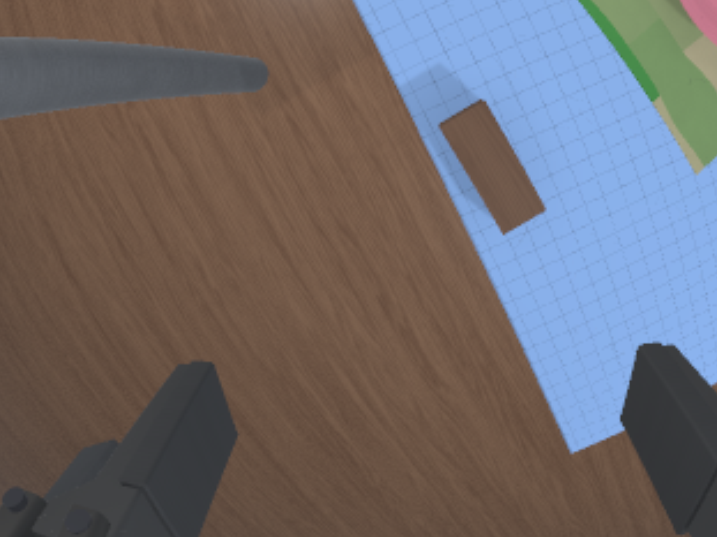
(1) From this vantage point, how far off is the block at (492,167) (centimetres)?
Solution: 28.7 centimetres.
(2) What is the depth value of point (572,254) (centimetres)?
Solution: 33.1 centimetres.
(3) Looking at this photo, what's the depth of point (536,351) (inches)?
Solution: 14.4 inches.
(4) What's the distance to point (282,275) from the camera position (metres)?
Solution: 1.309 metres.
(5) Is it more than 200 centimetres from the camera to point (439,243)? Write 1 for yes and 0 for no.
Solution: 0
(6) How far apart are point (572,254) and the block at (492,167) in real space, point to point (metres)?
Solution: 0.106 metres.
